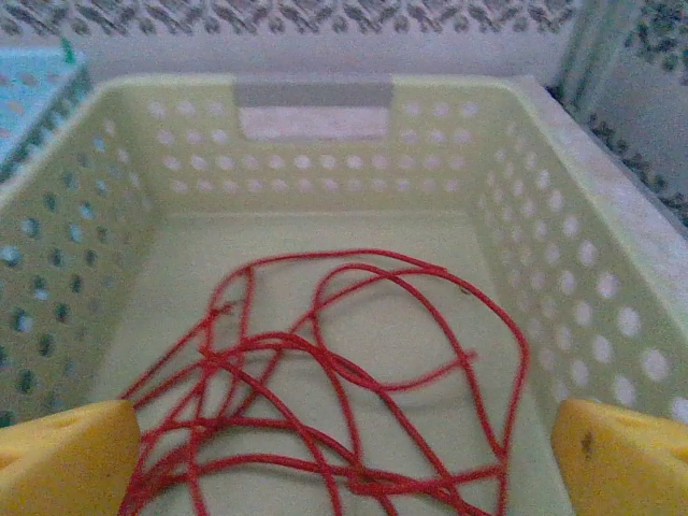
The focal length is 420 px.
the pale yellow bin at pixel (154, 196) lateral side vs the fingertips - Left.
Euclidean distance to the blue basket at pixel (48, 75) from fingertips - 0.254 metres.
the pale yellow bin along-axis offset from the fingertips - 0.170 metres.
